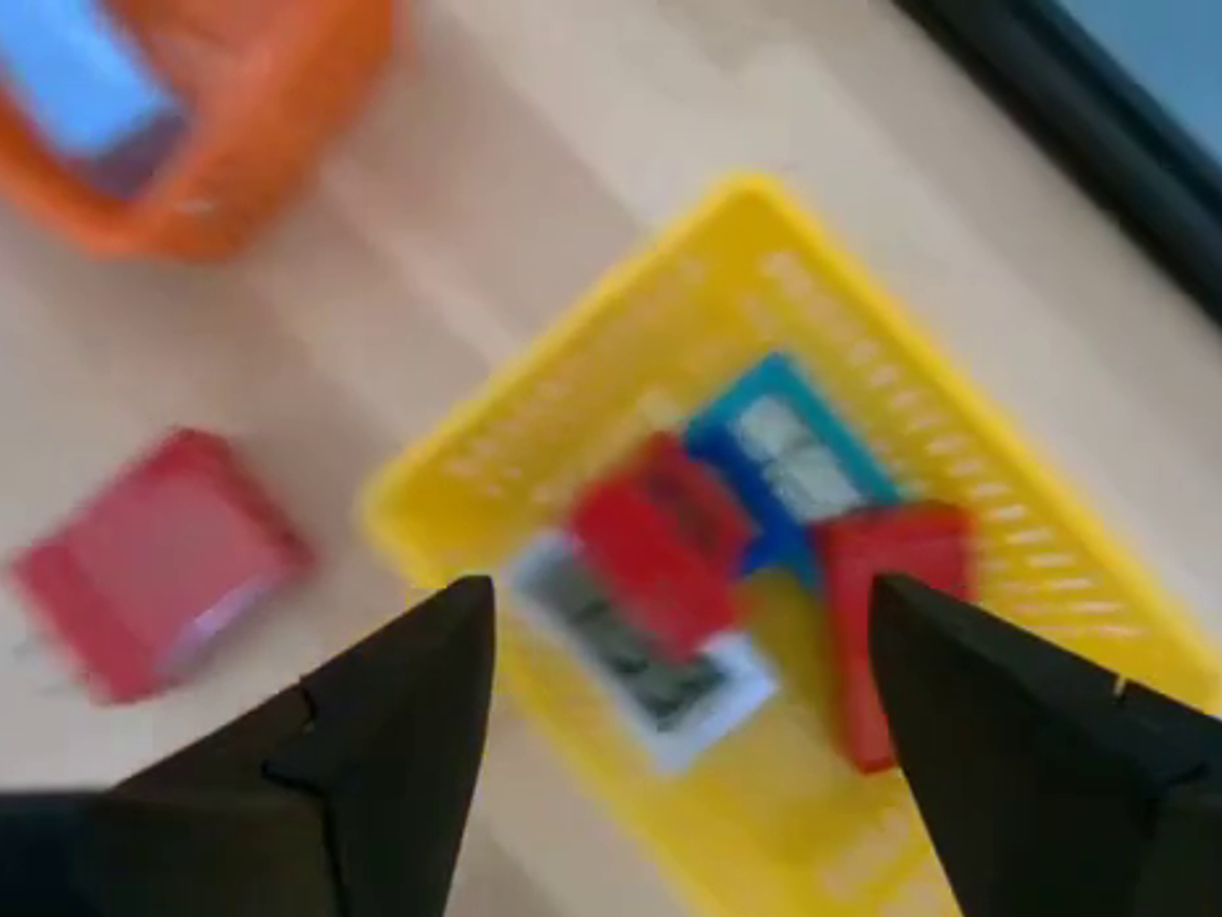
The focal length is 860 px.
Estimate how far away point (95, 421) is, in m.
0.24
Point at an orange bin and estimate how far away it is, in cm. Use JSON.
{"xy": [274, 64], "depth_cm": 18.6}
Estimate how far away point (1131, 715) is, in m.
0.07
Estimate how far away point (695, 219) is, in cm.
18.2
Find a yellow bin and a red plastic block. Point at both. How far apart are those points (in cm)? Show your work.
Yellow bin: at (787, 842), depth: about 22.2 cm
Red plastic block: at (174, 550), depth: about 20.7 cm
Gap in the image plane: about 17.1 cm
Depth gap = 22.2 - 20.7 = 1.5 cm
Straight-line distance = sqrt(gap in the image plane^2 + depth gap^2) = sqrt(17.1^2 + 1.5^2) = 17.2 cm
